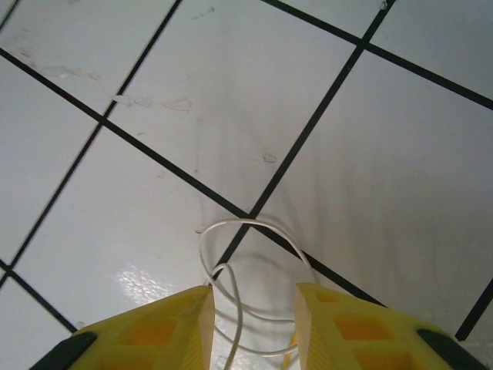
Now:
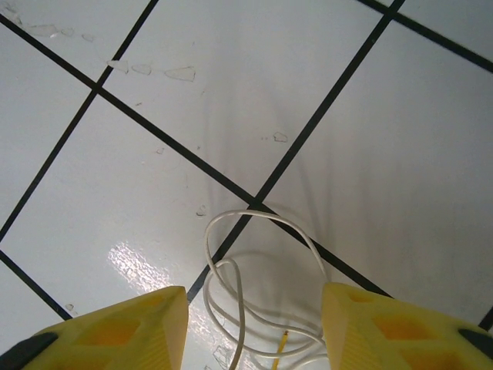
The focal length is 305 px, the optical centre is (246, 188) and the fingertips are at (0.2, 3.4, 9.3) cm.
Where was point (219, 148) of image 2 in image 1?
[215, 170]
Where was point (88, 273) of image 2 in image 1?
[98, 291]
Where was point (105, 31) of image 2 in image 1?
[110, 69]
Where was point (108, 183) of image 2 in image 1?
[114, 207]
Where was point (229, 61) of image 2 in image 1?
[222, 91]
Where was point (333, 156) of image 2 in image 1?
[319, 173]
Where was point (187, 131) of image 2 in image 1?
[185, 156]
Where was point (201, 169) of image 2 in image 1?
[199, 190]
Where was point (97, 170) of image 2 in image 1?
[104, 195]
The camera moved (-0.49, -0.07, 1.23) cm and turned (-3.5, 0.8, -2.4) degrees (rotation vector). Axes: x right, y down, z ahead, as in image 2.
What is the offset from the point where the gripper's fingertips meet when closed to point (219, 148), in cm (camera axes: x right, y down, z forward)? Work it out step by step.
Same point in image 1: (215, 170)
Lens distortion: small
Without the rotation = (215, 170) rotated by (3.5, -0.8, 2.4) degrees = (212, 150)
Disparity in x = 212 − 219 = -7 px, too small to triangulate
Estimated depth ≈ 13.9 cm
Right of the camera = (x − centre x) × depth ÷ focal length = (219 − 246) × 13.9 ÷ 305 = -1.2 cm
Down from the camera = (y − centre y) × depth ÷ focal length = (148 − 188) × 13.9 ÷ 305 = -1.8 cm
From the fingertips = (right, down, depth) − fingertips = (-1.2, -1.8, 13.9) − (0.2, 3.4, 9.3) = (-1.4, -5.2, 4.6) cm
Between the fingers? no
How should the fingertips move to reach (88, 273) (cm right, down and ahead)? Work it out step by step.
Same point in image 1: (98, 291)
Lens distortion: small
Without the rotation = (98, 291) rotated by (3.5, -0.8, 2.4) degrees = (92, 265)
Disparity in y = 265 − 273 = -8 px, too small to triangulate
Estimated depth ≈ 14.7 cm
Right of the camera = (x − centre x) × depth ÷ focal length = (88 − 246) × 14.7 ÷ 305 = -7.6 cm
Down from the camera = (y − centre y) × depth ÷ focal length = (273 − 188) × 14.7 ÷ 305 = 4.1 cm
From the fingertips = (right, down, depth) − fingertips = (-7.6, 4.1, 14.7) − (0.2, 3.4, 9.3) = (-7.8, 0.7, 5.4) cm
Between the fingers? no
